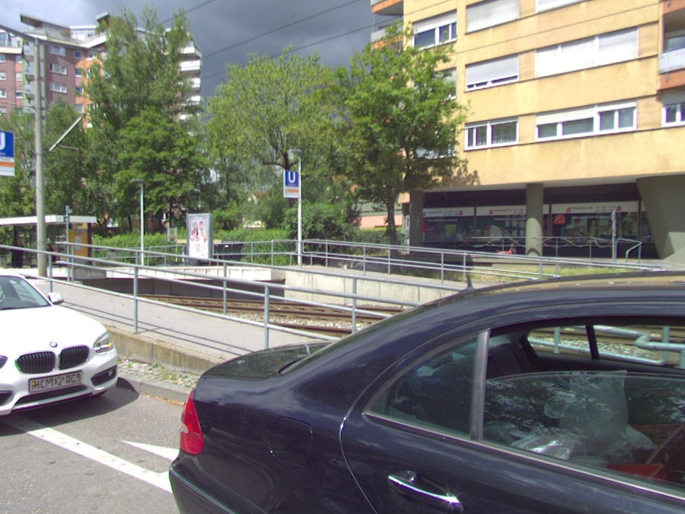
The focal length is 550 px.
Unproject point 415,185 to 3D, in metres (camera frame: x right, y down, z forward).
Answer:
(3.23, -3.17, 25.67)

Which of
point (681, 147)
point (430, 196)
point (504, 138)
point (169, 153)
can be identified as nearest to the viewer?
point (681, 147)

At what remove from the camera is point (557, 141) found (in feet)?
83.1

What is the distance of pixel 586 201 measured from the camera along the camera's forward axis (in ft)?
92.9

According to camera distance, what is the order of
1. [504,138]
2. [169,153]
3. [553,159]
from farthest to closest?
[169,153] → [504,138] → [553,159]

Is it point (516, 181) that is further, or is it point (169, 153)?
point (169, 153)

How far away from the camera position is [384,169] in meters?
25.3

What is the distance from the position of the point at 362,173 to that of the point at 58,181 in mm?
41055

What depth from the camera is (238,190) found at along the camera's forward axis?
204ft

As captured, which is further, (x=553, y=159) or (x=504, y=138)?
(x=504, y=138)

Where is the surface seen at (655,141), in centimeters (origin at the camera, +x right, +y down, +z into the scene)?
(1197, -435, 2318)

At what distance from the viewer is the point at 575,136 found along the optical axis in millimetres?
24971

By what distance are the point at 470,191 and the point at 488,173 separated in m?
3.33

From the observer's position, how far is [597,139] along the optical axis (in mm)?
24361

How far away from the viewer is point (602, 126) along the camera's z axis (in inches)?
969

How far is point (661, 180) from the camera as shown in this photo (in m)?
24.2

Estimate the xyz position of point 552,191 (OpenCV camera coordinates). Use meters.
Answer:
(10.38, -3.23, 29.37)

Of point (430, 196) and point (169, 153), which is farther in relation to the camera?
point (169, 153)

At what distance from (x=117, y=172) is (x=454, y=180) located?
4156 centimetres

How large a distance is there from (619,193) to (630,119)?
4.83 m

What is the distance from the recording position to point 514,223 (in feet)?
100

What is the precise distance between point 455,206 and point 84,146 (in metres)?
37.3

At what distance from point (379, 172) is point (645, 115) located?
34.2ft
